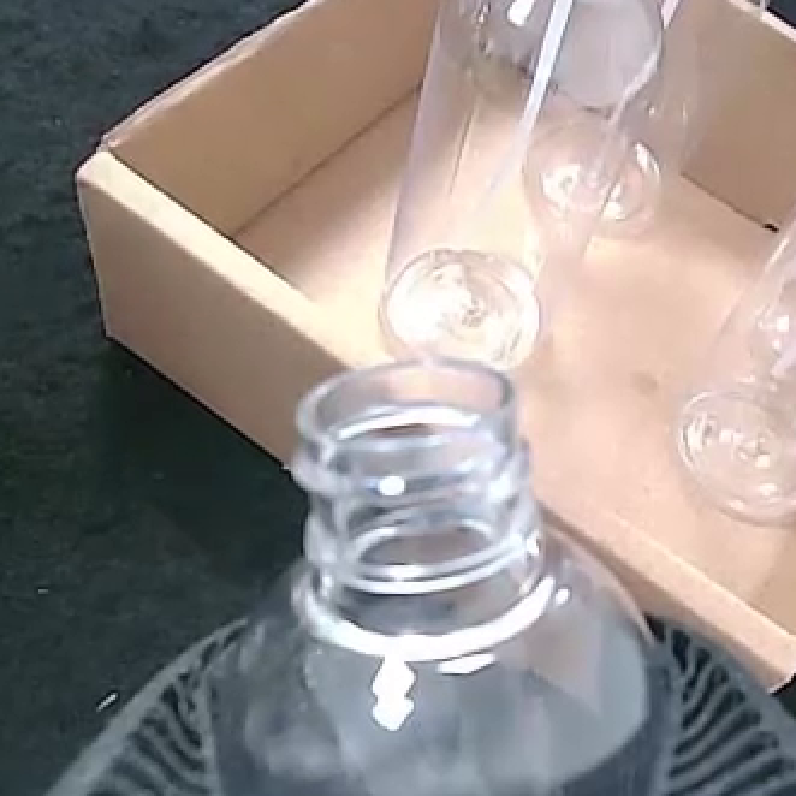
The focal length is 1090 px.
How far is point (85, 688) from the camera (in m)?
0.200
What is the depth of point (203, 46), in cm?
27.6
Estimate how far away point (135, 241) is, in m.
0.199
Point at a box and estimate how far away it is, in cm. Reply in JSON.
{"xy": [239, 203], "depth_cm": 24.6}
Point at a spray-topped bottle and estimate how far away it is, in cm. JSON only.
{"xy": [549, 34], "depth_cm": 17.5}
